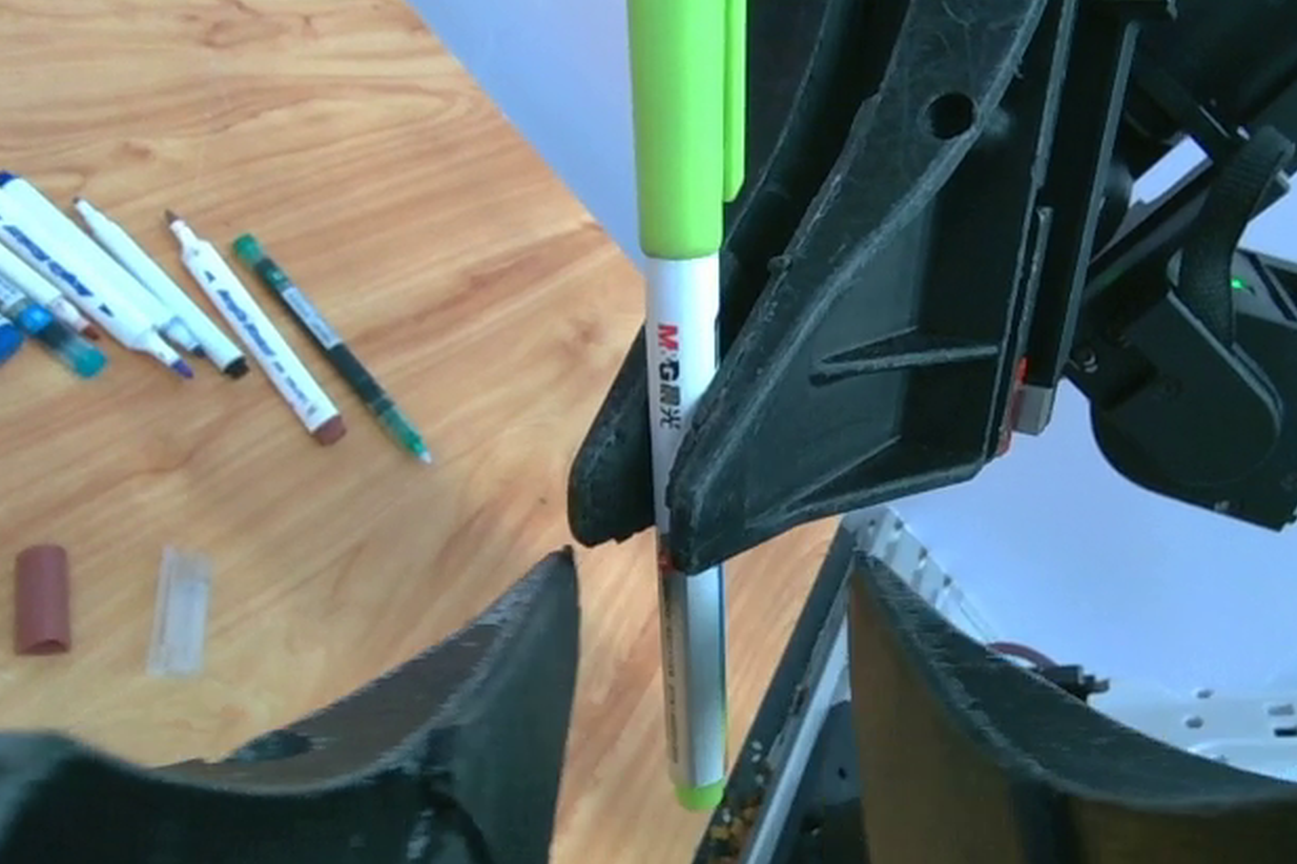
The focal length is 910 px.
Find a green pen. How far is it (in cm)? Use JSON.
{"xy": [246, 249], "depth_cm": 37.3}
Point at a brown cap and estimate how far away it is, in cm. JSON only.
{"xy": [43, 566], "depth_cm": 25.8}
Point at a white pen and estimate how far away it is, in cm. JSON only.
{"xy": [316, 408], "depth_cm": 35.3}
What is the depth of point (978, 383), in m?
0.166
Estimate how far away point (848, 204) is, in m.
0.138
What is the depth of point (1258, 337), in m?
0.230
